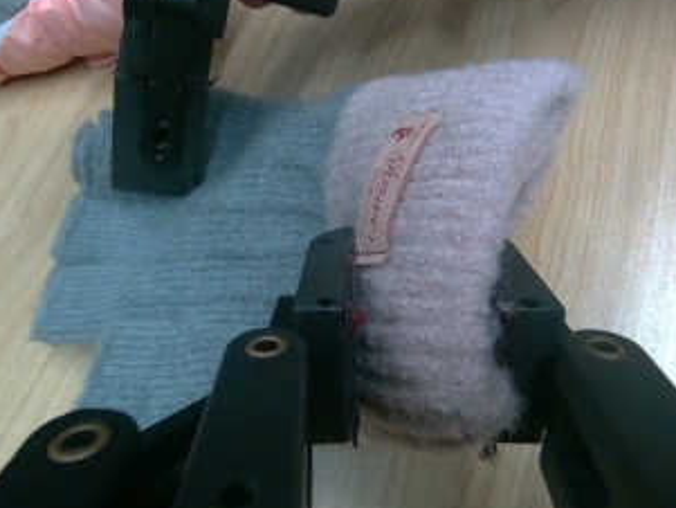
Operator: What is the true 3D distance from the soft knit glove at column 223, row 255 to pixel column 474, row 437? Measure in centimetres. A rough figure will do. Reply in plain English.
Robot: In the real scene, the soft knit glove at column 223, row 255 and pixel column 474, row 437 are separated by 8 cm, point to point.
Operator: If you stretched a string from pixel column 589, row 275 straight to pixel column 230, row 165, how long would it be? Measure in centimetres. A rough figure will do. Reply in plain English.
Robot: Measured point to point, pixel column 589, row 275 and pixel column 230, row 165 are 11 cm apart.
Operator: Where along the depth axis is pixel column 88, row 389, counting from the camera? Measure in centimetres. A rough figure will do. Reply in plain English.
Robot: Pixel column 88, row 389 appears at a camera distance of 13 cm.
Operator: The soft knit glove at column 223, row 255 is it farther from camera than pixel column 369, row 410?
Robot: yes
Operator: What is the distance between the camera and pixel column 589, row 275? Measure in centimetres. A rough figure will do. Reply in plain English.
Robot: Pixel column 589, row 275 lies at roughly 12 cm from the camera.
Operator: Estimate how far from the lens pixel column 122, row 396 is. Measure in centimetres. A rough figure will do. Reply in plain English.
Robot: Seen from the camera, pixel column 122, row 396 lies at a depth of 12 cm.
